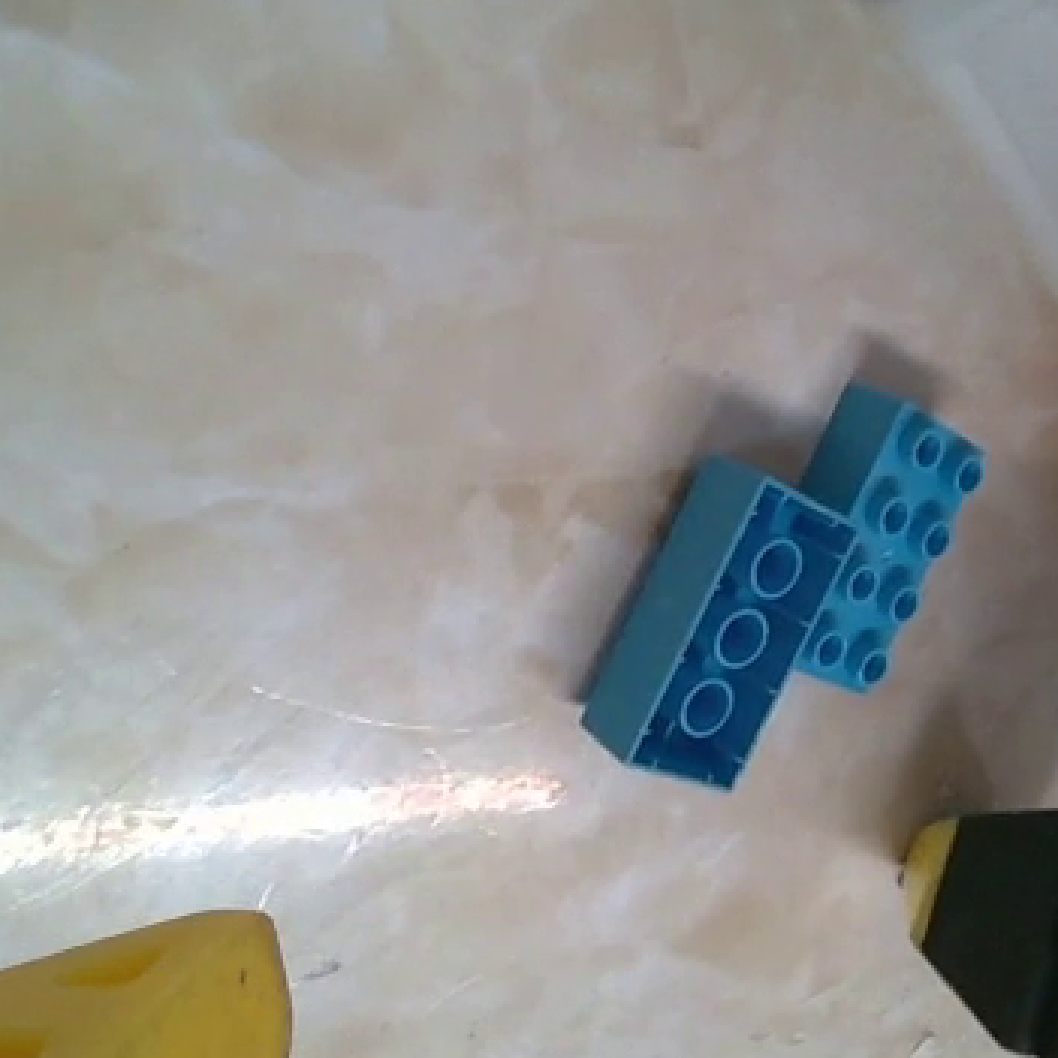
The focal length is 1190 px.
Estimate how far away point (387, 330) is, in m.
0.204
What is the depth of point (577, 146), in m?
0.214
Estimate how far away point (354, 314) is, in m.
0.200
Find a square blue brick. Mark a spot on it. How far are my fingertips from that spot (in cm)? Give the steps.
Where the fingertips would meet: pixel (710, 979), depth ≈ 9.4 cm
Square blue brick: pixel (752, 559), depth ≈ 23.8 cm
Ahead = object depth − fingertip depth = 23.8 − 9.4 = 14.4 cm
Right of the fingertips ≈ 1.0 cm
Down from the fingertips ≈ -3.2 cm
Total distance = √(ahead² + right² + down²) = √(14.4² + 1.0² + (-3.2)²) = 14.8 cm
